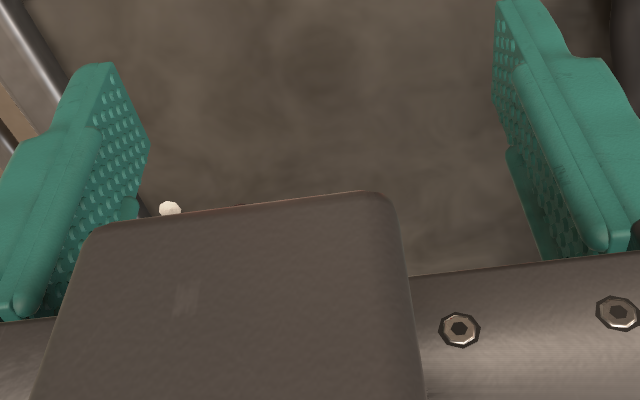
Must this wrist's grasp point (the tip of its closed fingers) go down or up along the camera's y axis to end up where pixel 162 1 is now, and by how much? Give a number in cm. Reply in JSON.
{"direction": "up", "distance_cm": 8.4}

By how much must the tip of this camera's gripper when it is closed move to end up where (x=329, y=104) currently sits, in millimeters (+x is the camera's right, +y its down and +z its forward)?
(10, -33, 246)

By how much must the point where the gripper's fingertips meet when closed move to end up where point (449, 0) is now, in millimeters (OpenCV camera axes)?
(78, -84, 188)

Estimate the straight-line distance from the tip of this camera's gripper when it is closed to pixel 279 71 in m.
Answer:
0.23

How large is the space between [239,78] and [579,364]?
34.6 cm

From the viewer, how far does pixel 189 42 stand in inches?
14.43

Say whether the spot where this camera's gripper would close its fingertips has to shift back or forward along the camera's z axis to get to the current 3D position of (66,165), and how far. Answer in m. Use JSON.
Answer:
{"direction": "back", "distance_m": 0.034}

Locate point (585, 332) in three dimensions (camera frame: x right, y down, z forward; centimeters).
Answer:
(3.0, 1.5, 6.6)

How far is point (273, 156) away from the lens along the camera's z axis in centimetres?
43.8

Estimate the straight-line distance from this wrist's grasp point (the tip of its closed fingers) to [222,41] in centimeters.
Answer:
22.8

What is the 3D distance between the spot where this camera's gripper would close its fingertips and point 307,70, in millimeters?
232

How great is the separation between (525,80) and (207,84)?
0.984 ft

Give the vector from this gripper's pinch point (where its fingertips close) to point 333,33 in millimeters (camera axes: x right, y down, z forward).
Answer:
(11, -69, 205)

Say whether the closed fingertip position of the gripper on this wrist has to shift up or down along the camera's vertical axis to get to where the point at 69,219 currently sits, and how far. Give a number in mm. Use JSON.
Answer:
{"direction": "down", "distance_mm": 35}

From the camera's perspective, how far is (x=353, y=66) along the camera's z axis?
378 mm

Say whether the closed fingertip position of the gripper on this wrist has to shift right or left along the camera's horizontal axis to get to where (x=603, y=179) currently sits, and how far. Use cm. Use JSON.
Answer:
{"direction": "right", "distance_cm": 4.9}

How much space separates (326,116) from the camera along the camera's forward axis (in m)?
0.41

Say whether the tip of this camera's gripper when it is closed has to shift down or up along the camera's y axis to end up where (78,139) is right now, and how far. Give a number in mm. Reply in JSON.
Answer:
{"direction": "down", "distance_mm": 19}

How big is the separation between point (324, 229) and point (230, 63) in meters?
0.34

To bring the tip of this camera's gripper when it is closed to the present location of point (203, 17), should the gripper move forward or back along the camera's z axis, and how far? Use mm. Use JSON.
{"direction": "forward", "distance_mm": 199}
